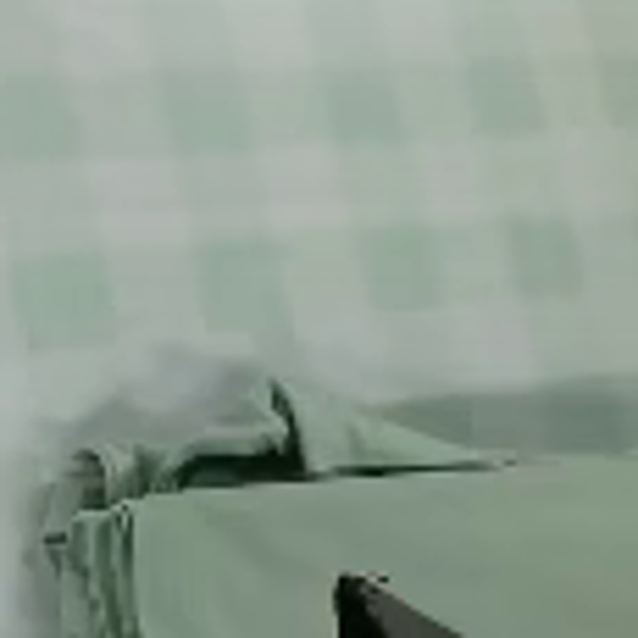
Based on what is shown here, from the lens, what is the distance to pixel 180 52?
57.6 cm

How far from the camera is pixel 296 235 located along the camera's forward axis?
1.889 feet

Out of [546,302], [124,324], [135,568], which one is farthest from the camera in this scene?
[546,302]

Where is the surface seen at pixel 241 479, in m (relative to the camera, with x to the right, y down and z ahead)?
(-0.030, 0.062, 0.514)

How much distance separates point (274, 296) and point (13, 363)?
11.8 cm

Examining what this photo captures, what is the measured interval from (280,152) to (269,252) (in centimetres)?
4.7

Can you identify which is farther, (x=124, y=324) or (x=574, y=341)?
(x=574, y=341)

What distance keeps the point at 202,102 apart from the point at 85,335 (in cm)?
11.9

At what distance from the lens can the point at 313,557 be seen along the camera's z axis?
47.5 cm

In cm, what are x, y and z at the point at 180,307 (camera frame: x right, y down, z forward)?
(-5.6, -0.5, 54.2)

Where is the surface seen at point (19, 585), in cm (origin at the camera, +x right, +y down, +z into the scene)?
(-11.0, 9.9, 48.1)

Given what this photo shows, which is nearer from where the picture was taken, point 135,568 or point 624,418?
point 135,568

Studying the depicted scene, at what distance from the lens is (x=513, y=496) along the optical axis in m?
0.514

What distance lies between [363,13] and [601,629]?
29.3 centimetres

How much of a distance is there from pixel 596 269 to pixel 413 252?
0.320ft

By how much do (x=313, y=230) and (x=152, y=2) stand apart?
11.9cm

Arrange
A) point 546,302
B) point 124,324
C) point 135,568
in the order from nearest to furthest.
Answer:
1. point 135,568
2. point 124,324
3. point 546,302

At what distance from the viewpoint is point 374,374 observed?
0.574 m

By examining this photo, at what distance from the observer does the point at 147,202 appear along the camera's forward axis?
0.549 metres

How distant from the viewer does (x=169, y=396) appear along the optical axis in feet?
1.734

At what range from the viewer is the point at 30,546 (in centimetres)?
48.7

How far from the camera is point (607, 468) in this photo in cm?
53.5

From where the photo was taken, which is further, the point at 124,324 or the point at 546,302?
the point at 546,302
